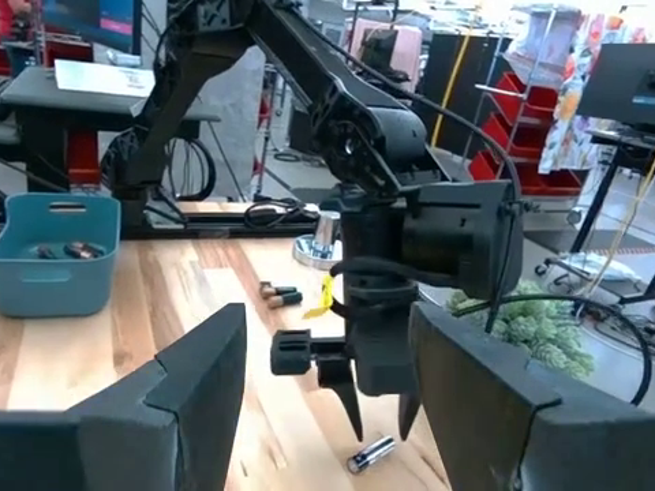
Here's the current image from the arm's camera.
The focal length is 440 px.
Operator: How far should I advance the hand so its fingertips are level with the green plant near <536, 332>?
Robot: approximately 24.3 centimeters
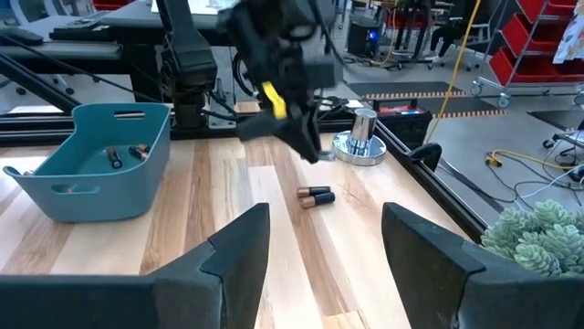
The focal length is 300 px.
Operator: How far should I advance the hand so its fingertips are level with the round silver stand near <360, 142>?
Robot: approximately 41.8 centimeters
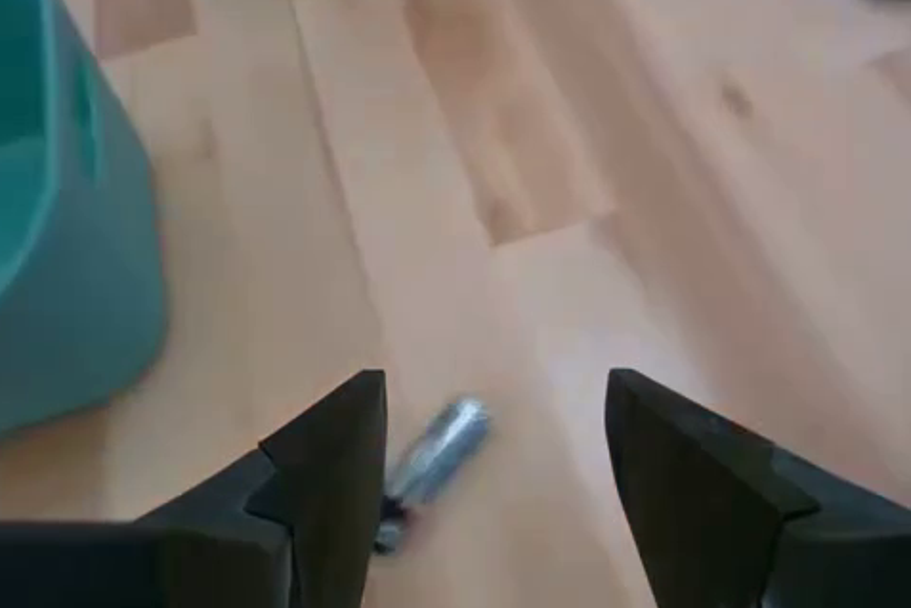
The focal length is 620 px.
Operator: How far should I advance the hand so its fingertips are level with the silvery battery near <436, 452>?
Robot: approximately 5.1 centimeters
